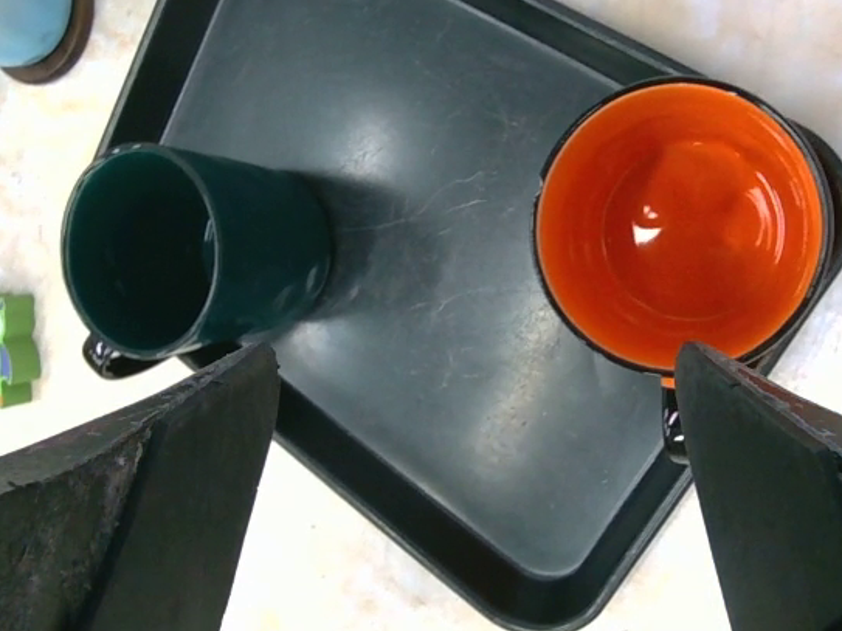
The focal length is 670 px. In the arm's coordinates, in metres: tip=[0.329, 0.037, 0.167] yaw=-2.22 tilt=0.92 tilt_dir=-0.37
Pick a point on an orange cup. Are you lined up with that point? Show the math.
Orange cup: pixel (683, 213)
Spot straight below the gripper: (600, 314)
Offset right in the image ≈ 0.035 m
Offset up in the image ≈ 0.043 m
Image right, in the arm's axes = (cos(yaw), sin(yaw)) = (cos(-2.22), sin(-2.22)) = (-0.605, -0.797)
Image up, in the arm's axes = (-sin(yaw), cos(yaw)) = (0.797, -0.605)
Move = offset right · image right + offset up · image up = 0.035 · (-0.605, -0.797) + 0.043 · (0.797, -0.605) = (0.013, -0.054) m
Goal = tip + move = (0.329, 0.037) + (0.013, -0.054) = (0.342, -0.017) m
Length of the move = √(0.013² + (-0.054)²) = 0.056 m
Lined up (within 0.02 m)? 0.056 ≥ 0.02, so no
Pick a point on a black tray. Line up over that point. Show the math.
Black tray: pixel (354, 62)
Spot straight below the gripper: (600, 314)
Offset right in the image ≈ -0.122 m
Offset up in the image ≈ 0.121 m
Image right, in the arm's axes = (cos(yaw), sin(yaw)) = (cos(-2.22), sin(-2.22)) = (-0.605, -0.797)
Image up, in the arm's axes = (-sin(yaw), cos(yaw)) = (0.797, -0.605)
Move = offset right · image right + offset up · image up = -0.122 · (-0.605, -0.797) + 0.121 · (0.797, -0.605) = (0.170, 0.024) m
Goal = tip + move = (0.329, 0.037) + (0.170, 0.024) = (0.499, 0.061) m
Length of the move = √(0.170² + 0.024²) = 0.172 m
Lined up before the move (within 0.02 m)? 0.172 ≥ 0.02, so no
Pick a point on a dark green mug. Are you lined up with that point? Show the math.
Dark green mug: pixel (194, 248)
Spot straight below the gripper: (600, 314)
Offset right in the image ≈ -0.209 m
Offset up in the image ≈ 0.029 m
Image right, in the arm's axes = (cos(yaw), sin(yaw)) = (cos(-2.22), sin(-2.22)) = (-0.605, -0.797)
Image up, in the arm's axes = (-sin(yaw), cos(yaw)) = (0.797, -0.605)
Move = offset right · image right + offset up · image up = -0.209 · (-0.605, -0.797) + 0.029 · (0.797, -0.605) = (0.150, 0.149) m
Goal = tip + move = (0.329, 0.037) + (0.150, 0.149) = (0.479, 0.186) m
Length of the move = √(0.150² + 0.149²) = 0.211 m
Lined up (within 0.02 m)? 0.211 ≥ 0.02, so no
